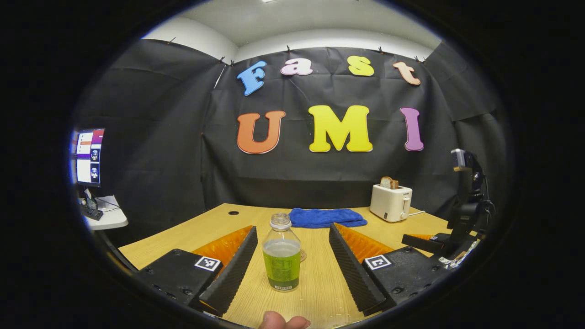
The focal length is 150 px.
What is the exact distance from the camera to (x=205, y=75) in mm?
767

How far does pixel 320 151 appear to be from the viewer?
2.391ft

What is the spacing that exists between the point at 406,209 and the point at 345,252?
53.9 cm

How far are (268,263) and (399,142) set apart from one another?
2.763 feet

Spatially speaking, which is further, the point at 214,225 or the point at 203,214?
the point at 203,214

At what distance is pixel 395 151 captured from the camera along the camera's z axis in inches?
25.42

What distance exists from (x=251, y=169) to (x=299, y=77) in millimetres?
717

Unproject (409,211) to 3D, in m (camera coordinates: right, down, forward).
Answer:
(0.568, 0.240, 0.508)

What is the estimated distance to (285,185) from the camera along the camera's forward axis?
29.42 inches

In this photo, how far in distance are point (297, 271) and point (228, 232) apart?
354mm

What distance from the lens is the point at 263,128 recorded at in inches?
31.29

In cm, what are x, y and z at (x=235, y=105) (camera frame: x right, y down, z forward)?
(-38.2, -47.6, 83.7)

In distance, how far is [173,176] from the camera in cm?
65.6

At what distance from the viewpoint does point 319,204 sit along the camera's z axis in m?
0.727

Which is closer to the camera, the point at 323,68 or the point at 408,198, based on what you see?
the point at 408,198

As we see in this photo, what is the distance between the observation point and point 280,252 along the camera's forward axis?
164 millimetres

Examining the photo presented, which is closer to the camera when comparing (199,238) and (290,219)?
(199,238)
